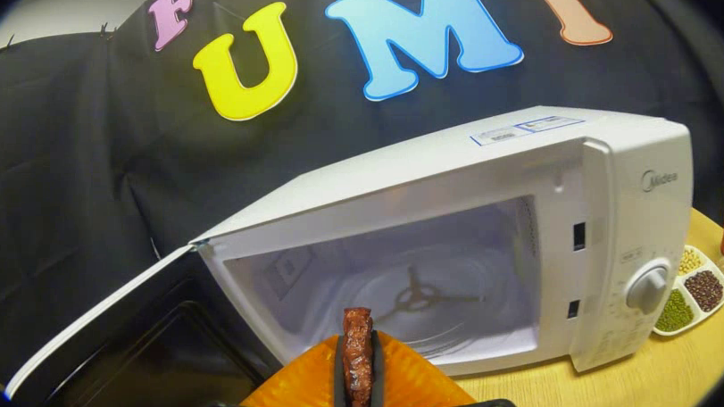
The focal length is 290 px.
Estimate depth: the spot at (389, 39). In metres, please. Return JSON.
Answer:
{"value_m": 0.514}
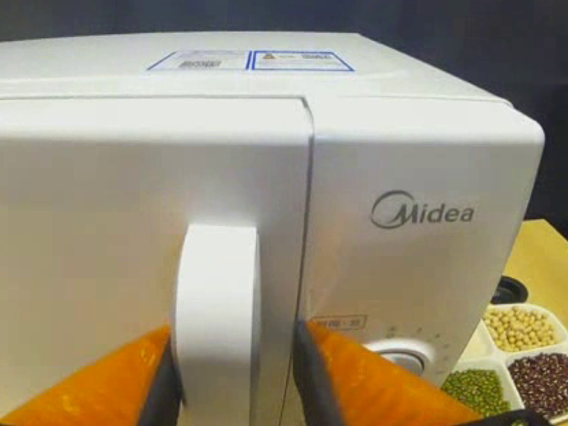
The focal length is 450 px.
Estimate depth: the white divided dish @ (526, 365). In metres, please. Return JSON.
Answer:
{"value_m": 0.277}
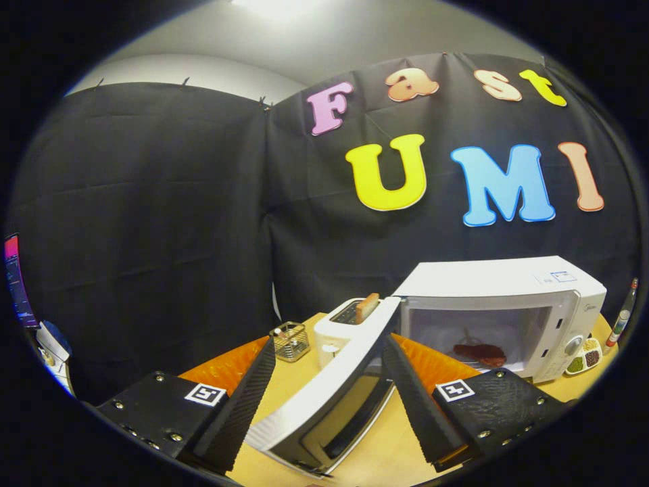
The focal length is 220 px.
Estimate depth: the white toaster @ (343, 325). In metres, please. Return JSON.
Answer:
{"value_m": 0.415}
